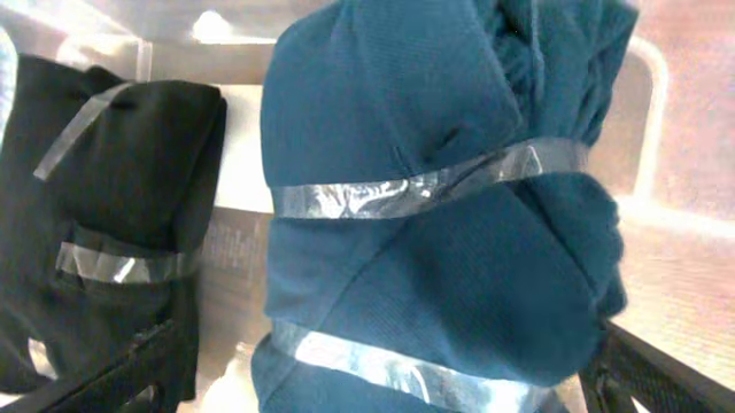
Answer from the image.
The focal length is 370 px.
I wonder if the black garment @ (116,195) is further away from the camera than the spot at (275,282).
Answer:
Yes.
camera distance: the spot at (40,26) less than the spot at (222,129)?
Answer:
No.
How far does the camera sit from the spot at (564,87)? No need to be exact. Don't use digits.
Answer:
One hundred five millimetres.
